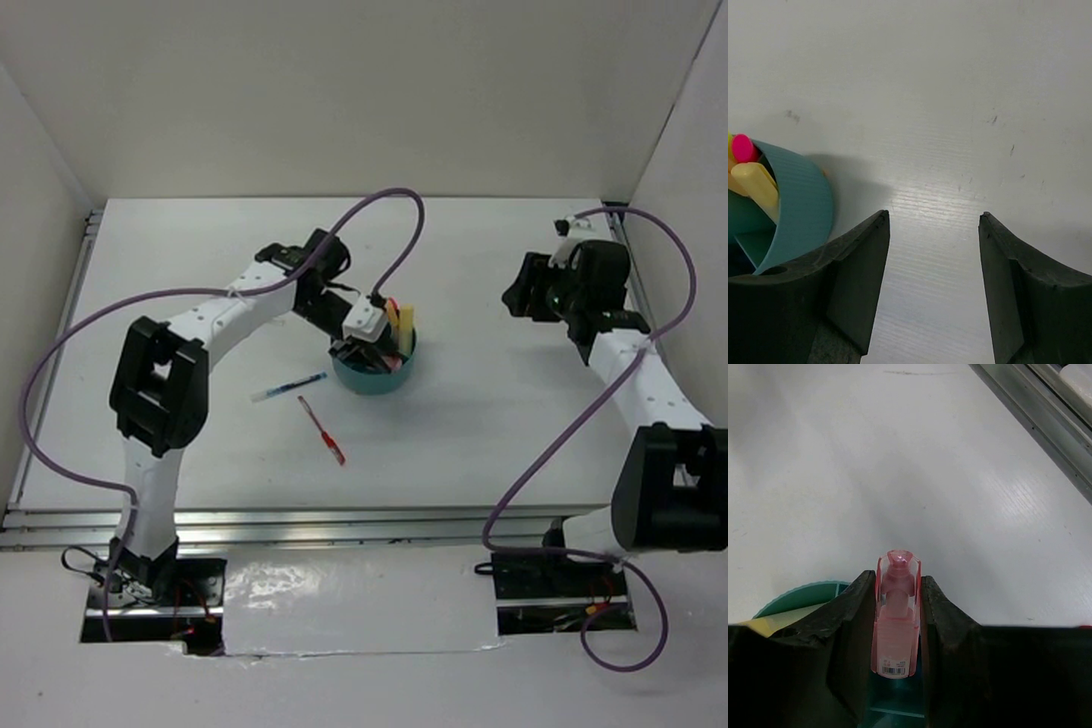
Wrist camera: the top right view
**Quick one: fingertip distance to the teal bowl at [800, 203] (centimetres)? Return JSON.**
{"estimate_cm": 18.5}

